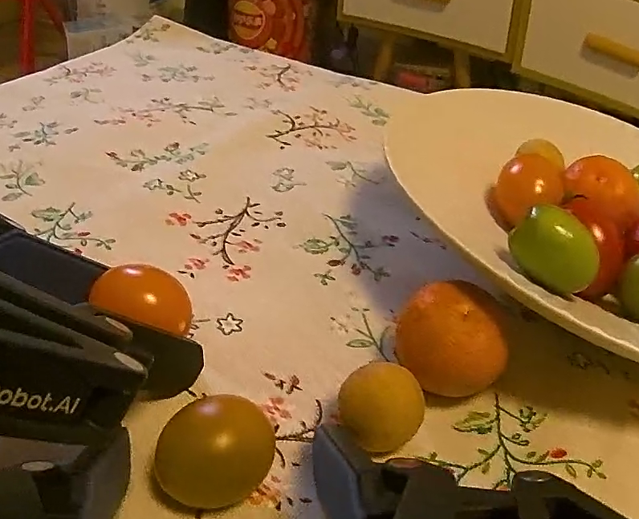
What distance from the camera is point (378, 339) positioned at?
20.8cm

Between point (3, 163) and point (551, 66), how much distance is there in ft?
3.40

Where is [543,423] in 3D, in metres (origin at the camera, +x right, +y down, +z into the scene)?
(0.073, 0.050, 0.177)

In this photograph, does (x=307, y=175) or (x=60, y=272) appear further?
(x=307, y=175)

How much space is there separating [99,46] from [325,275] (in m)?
1.36

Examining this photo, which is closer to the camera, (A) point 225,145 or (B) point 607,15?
(A) point 225,145

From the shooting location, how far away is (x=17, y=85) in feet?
1.29

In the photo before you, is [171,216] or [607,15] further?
[607,15]

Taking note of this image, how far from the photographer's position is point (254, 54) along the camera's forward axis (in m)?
0.47

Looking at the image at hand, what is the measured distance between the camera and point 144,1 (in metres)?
1.51

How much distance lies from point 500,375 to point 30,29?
1.48 m

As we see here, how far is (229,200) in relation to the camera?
0.28m

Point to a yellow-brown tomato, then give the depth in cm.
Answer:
[215, 451], 13.8 cm

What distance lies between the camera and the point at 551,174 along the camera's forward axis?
24.5 centimetres

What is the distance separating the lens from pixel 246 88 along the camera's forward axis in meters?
0.40

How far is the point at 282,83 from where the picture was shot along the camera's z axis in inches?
16.36

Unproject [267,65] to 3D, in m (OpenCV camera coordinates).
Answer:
(-0.036, -0.150, 0.444)

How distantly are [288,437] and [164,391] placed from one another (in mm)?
39
